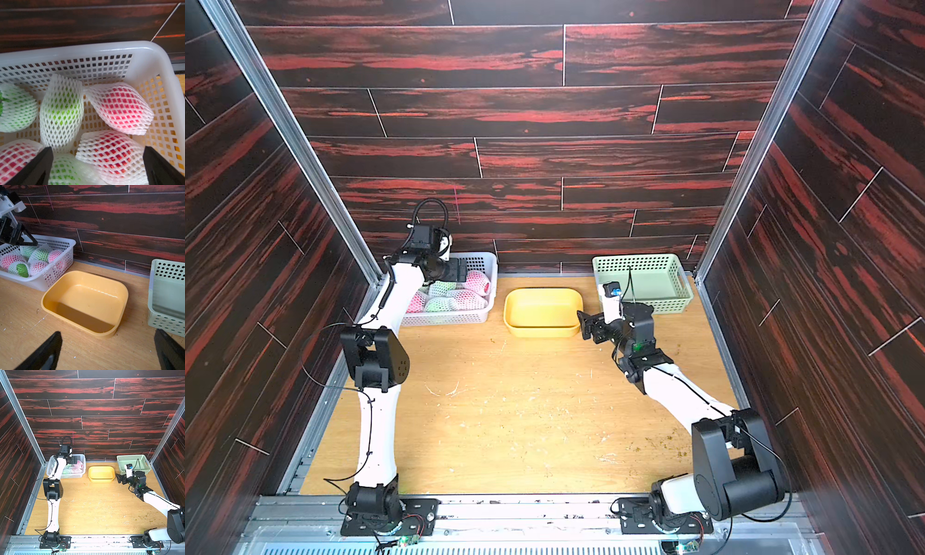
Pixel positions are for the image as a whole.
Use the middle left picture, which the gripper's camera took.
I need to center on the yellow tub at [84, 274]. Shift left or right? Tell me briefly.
Left.
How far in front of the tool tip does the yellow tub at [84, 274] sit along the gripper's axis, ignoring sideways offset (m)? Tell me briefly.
Close to 0.278 m.
